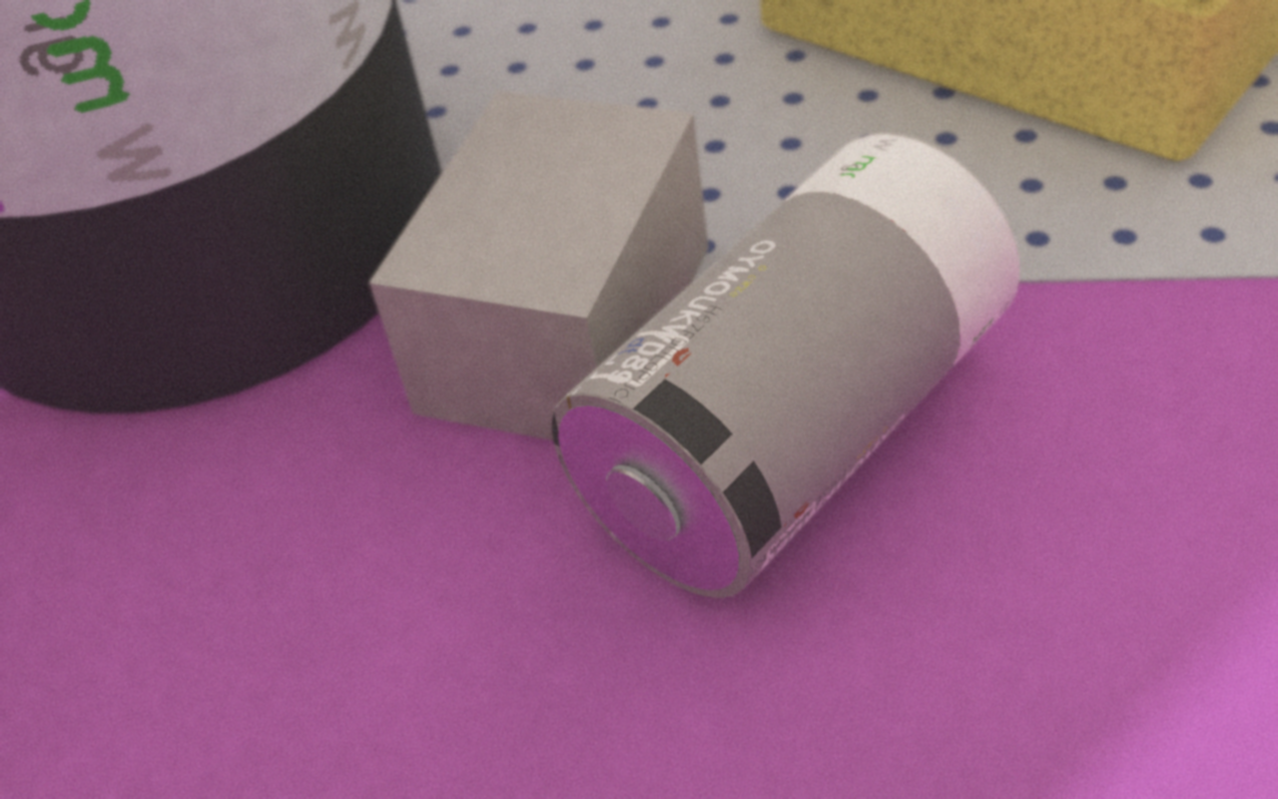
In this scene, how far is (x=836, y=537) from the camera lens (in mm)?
206

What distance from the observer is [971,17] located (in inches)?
10.04

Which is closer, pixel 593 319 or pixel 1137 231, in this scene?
pixel 593 319

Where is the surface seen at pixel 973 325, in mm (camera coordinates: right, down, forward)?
(45, -10, 207)

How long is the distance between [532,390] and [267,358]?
47 millimetres

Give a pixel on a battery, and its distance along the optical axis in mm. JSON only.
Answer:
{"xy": [787, 363], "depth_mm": 187}

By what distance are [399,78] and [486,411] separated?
0.057 metres

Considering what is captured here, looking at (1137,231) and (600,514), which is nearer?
(600,514)

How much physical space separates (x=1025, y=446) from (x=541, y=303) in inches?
2.76

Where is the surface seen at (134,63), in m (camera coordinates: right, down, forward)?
(-0.065, -0.043, 0.197)

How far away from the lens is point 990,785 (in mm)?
179

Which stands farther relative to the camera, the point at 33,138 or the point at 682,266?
the point at 682,266

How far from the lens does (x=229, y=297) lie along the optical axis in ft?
0.743

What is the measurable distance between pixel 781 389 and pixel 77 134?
0.098 meters

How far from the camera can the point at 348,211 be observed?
0.765 ft

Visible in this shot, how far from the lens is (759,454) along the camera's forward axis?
0.182 m

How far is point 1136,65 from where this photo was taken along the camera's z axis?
0.241 metres

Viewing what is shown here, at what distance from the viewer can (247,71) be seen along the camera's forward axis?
8.16 inches
